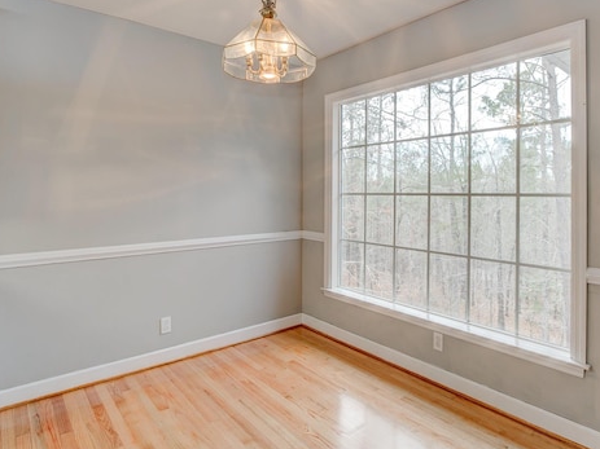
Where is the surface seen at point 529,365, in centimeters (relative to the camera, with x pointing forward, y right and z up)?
(212, 132, -81)

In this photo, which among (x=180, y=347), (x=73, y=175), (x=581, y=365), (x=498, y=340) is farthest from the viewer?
(x=180, y=347)

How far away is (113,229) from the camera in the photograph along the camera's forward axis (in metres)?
2.81

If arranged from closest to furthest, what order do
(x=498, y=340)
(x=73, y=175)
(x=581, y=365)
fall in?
(x=581, y=365)
(x=498, y=340)
(x=73, y=175)

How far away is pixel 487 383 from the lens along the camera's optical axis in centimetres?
232

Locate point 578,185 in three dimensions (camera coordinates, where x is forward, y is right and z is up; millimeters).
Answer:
(1865, 1451, 203)

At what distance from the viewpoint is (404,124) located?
2839mm

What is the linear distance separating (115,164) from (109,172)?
70mm

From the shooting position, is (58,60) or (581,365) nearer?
(581,365)

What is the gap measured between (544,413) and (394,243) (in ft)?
4.61

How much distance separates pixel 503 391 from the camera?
2249mm

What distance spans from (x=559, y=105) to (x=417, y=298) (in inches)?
61.4

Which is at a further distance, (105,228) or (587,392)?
(105,228)

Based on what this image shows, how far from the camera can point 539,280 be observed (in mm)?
2101

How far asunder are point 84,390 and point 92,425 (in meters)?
0.48

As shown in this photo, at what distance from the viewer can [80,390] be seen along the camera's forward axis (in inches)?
107

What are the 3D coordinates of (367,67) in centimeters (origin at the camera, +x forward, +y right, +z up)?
(304, 56, 130)

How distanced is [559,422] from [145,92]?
3.38 meters

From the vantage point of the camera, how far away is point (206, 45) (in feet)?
10.2

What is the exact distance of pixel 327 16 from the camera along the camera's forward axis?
2632mm

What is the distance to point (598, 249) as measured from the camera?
1828 millimetres

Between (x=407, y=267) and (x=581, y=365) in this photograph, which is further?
(x=407, y=267)

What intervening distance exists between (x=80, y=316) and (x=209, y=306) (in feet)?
3.00
